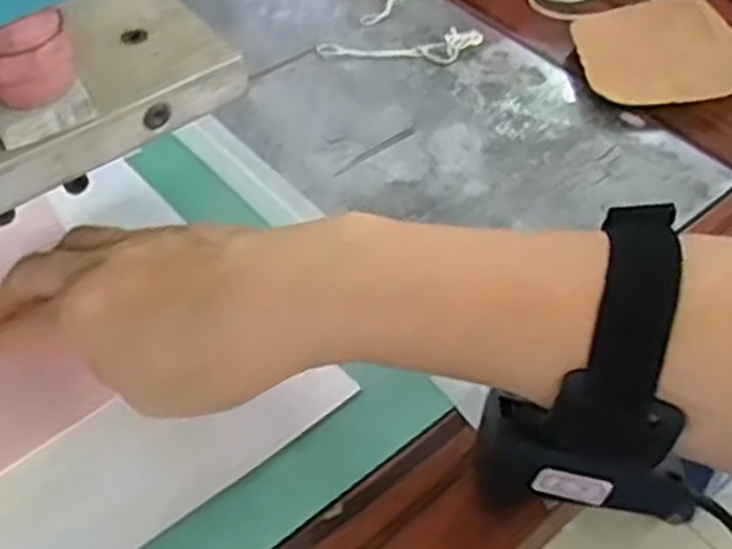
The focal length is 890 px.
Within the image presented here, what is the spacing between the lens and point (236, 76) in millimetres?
337

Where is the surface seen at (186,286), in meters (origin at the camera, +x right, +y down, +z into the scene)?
(-0.058, 0.004, 0.290)

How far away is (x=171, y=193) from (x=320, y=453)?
0.163 m

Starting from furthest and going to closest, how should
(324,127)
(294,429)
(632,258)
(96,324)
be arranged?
(324,127) > (294,429) > (96,324) > (632,258)

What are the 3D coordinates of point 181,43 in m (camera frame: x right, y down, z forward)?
(-0.071, -0.088, 0.336)

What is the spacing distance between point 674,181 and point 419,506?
215 mm

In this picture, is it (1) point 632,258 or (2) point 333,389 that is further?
(2) point 333,389

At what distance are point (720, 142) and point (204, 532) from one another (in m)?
0.318

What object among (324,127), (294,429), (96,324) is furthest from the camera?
(324,127)

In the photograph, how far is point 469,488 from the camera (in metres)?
0.333

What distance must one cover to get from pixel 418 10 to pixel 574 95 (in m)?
0.117

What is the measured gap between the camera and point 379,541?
320 mm

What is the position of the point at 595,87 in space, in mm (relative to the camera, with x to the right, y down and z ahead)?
(124, -101, 471)

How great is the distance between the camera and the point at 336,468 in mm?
338

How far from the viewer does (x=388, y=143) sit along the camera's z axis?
456mm

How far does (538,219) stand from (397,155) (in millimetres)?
82

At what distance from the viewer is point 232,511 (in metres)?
0.330

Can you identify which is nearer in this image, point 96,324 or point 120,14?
point 96,324

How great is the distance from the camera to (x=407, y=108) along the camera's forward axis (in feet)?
1.556

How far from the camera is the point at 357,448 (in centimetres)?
34.1

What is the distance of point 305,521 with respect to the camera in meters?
0.330

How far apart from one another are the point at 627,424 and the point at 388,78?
0.915 feet

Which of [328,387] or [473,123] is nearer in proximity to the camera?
[328,387]
